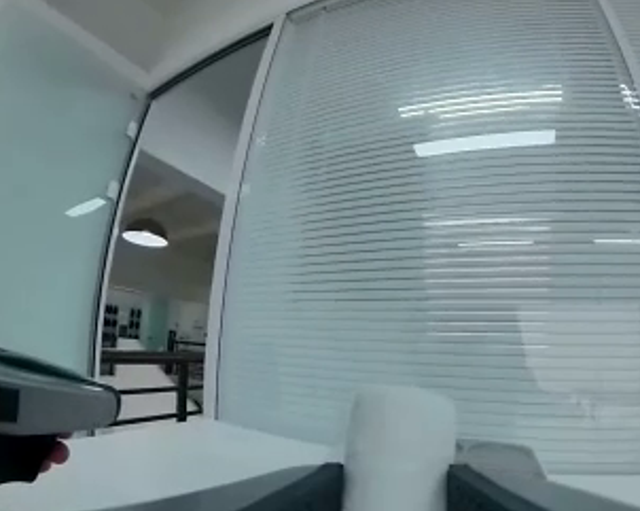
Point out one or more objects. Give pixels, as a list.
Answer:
- white cylinder (399,467)

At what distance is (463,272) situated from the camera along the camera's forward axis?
581 mm

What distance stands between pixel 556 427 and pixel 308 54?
124.5cm

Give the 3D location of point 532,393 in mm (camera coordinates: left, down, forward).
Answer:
(-371, 237, 446)

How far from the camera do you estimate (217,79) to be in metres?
1.510

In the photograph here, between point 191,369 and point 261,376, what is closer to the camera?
point 261,376

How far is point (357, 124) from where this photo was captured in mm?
829

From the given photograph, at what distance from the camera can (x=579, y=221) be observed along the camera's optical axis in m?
0.488

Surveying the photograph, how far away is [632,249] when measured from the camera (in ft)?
1.375

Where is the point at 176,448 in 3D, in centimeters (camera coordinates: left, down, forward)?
(29.5, 35.8, 54.7)

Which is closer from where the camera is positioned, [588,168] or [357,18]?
[588,168]

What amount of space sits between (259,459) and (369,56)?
1058 millimetres

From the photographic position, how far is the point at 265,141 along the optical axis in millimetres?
990

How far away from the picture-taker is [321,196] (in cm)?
81.6

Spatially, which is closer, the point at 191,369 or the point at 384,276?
the point at 384,276

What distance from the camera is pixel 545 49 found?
62.3 centimetres

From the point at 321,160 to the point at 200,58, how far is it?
1011 mm

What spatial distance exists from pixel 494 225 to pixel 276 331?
1.795 feet
